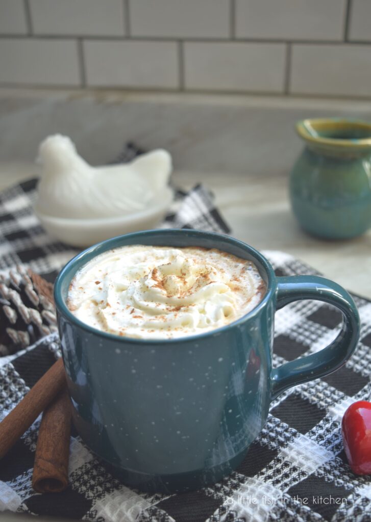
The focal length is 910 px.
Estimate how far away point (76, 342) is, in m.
0.372
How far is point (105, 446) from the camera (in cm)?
38.7
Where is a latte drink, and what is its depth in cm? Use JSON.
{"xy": [164, 290], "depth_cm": 40.0}
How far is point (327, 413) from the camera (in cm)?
43.7
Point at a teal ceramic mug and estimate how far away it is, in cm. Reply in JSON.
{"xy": [188, 375], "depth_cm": 36.4}
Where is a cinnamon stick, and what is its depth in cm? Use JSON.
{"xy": [53, 447], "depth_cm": 40.4}
